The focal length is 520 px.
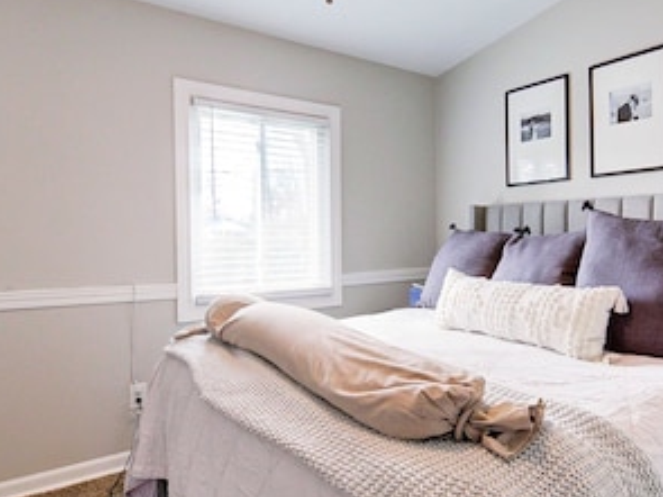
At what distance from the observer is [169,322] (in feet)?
10.1

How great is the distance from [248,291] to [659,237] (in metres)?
2.30

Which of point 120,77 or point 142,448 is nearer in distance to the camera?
point 142,448

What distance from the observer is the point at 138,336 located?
2.99 metres

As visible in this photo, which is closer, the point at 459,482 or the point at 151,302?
the point at 459,482

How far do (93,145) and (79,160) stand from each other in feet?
0.34

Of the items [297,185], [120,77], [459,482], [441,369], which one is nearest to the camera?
[459,482]

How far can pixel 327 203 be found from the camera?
3.53 metres

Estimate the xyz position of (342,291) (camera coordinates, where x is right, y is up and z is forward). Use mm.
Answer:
(130, -292, 3602)

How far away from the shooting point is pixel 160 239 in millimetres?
3034

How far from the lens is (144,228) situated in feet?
9.83

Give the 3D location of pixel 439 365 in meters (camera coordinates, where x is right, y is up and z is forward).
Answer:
(0.26, -0.27, 1.18)

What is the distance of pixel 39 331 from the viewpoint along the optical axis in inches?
110

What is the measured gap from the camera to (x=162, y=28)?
303 cm

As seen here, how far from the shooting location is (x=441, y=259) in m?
2.96

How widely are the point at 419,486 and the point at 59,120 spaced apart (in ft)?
8.69

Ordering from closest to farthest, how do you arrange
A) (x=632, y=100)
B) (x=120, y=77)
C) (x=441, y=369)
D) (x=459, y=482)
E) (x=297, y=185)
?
(x=459, y=482), (x=441, y=369), (x=632, y=100), (x=120, y=77), (x=297, y=185)

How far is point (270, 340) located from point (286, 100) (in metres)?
2.14

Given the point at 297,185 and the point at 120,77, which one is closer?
the point at 120,77

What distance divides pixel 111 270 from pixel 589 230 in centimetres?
238

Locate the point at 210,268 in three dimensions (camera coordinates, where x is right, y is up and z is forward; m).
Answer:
(-0.65, -0.12, 3.20)

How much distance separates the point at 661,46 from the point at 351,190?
2.04 metres

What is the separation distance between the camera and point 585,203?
2.63 m
